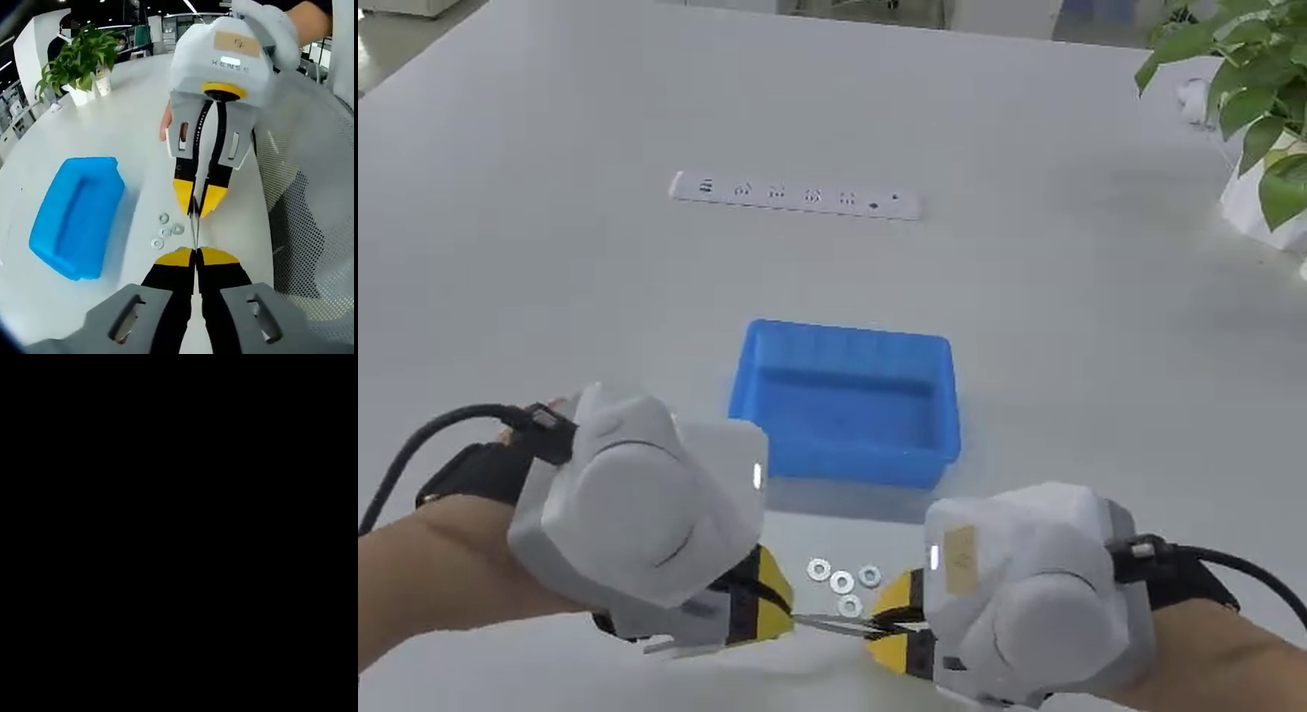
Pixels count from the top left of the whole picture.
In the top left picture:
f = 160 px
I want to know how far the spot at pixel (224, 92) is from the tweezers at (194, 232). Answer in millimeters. Approximately 156 millimeters
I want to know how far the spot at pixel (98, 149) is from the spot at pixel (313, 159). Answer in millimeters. Approximately 401 millimeters
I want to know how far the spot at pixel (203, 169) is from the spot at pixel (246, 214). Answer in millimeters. Approximately 97 millimeters
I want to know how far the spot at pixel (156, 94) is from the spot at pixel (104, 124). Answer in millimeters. Approximately 197 millimeters
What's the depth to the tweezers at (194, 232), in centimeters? Approximately 18.0 centimeters
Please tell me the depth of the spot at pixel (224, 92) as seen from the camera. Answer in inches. Approximately 3.0 inches
